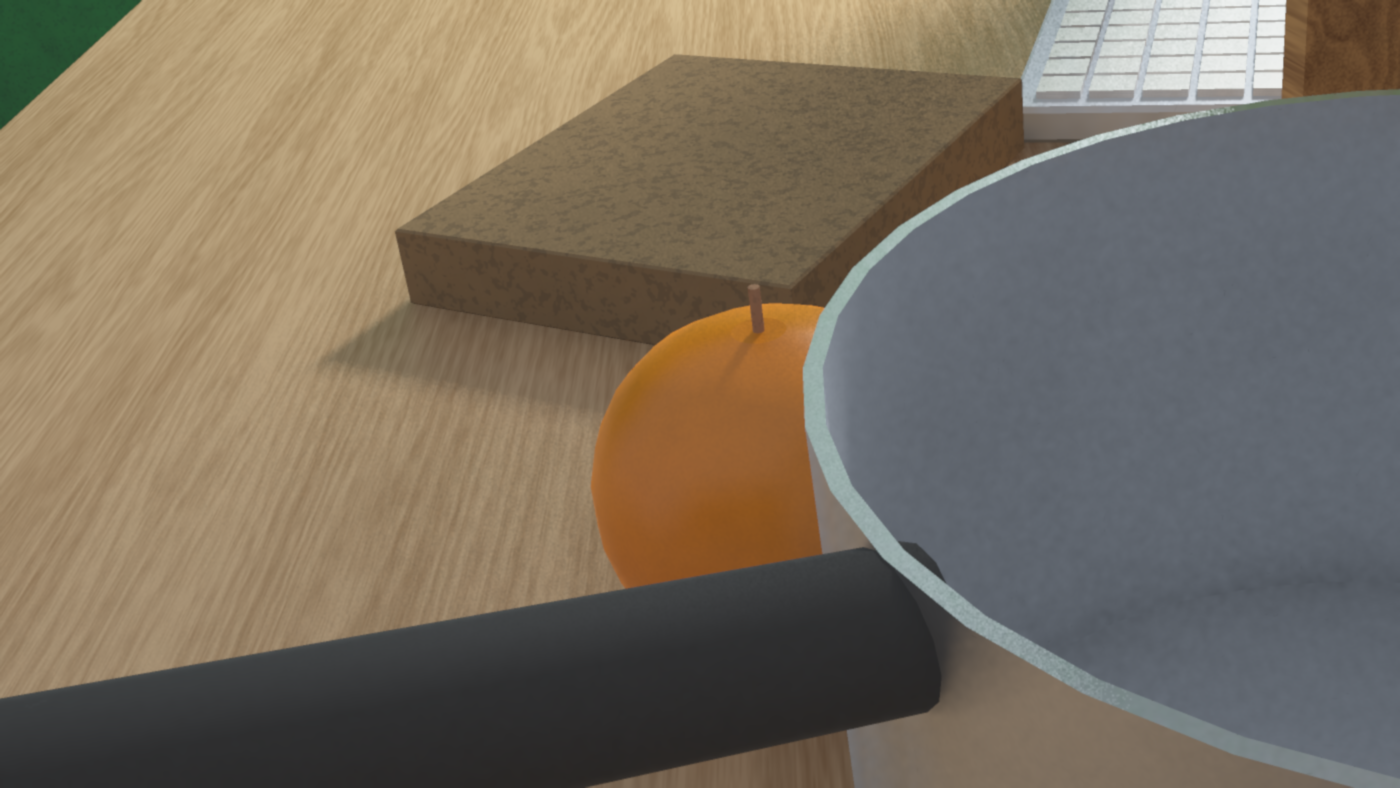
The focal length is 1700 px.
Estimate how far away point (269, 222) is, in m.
0.651
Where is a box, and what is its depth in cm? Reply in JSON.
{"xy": [708, 193], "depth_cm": 55.0}
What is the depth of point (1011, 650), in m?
0.192
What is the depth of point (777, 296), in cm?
48.7
